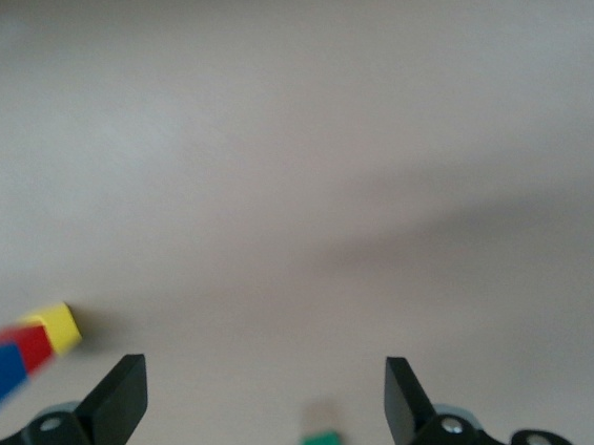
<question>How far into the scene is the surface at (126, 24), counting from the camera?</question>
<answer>about 45.7 cm</answer>
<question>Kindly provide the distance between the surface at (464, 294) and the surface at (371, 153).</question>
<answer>about 21.5 cm</answer>
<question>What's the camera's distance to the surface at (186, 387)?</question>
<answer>about 54.9 cm</answer>
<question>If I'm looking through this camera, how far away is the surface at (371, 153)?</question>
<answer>about 48.2 cm</answer>
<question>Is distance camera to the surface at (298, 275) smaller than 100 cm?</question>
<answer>yes</answer>
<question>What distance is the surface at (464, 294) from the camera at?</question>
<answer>about 51.5 cm</answer>
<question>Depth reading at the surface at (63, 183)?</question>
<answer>about 49.5 cm</answer>
